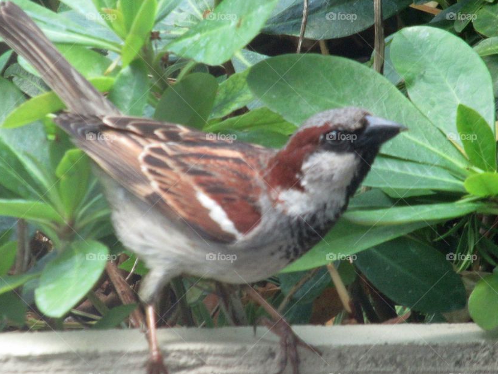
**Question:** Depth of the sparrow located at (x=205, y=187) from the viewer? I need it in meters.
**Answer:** 0.346

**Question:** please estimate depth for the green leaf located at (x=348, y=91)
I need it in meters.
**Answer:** 0.352

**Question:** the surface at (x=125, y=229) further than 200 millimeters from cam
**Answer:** yes

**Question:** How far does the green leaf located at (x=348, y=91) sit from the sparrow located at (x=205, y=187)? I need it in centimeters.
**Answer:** 5.7

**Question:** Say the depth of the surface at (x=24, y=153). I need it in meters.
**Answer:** 0.342

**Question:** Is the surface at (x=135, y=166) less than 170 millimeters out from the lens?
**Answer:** no

